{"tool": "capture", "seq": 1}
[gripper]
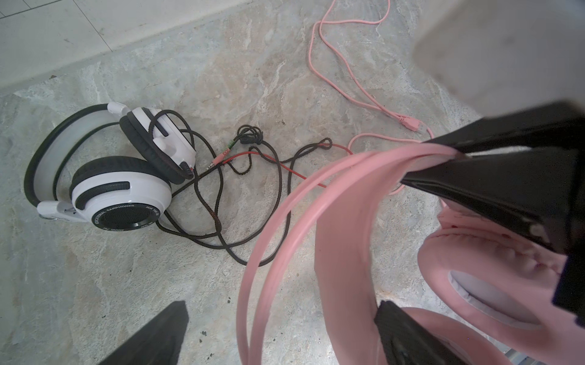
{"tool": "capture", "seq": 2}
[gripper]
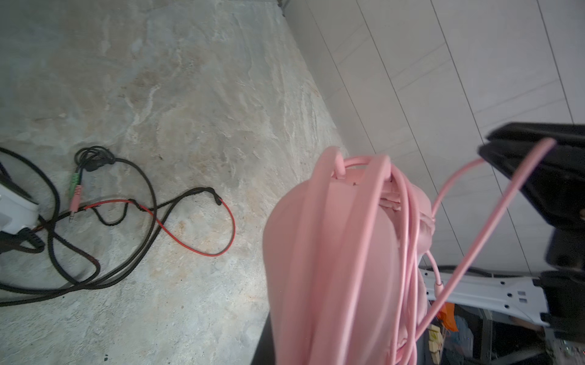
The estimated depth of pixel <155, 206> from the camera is 13.0 inches.
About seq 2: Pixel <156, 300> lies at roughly 12.5 inches from the camera.
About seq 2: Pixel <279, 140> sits 20.6 inches from the camera.
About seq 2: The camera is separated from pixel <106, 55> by 13.3 inches.
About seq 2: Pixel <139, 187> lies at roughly 13.0 inches from the camera.
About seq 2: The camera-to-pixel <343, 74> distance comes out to 26.0 inches.
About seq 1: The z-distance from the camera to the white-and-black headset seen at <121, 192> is 8.8 inches.
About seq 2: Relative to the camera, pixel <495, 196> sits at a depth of 21.7 inches.
